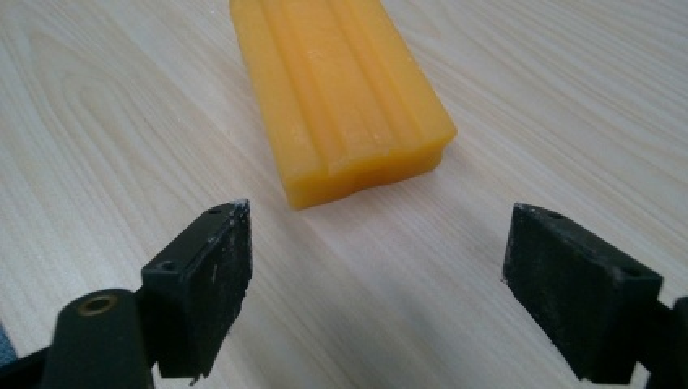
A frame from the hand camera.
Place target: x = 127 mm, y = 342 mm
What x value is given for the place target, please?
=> 127 mm
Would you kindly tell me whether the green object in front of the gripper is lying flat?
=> The object lying flat in front of the gripper is actually yellow-orange, not green.
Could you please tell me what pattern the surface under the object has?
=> The surface has a pale, streaky wood-grain pattern.
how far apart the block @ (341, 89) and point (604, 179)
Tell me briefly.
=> Roughly 134 mm.
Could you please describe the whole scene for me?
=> A yellow-orange block with lengthwise grooves lies on a light wood-grain surface. Two dark gripper jaws reach in from the lower left and lower right, with an open space between them. A small patch of blue shows at the lower left edge.
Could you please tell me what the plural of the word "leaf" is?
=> The plural of "leaf" is "leaves".
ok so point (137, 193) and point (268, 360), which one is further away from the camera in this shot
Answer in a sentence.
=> Point (137, 193) lies farther out.
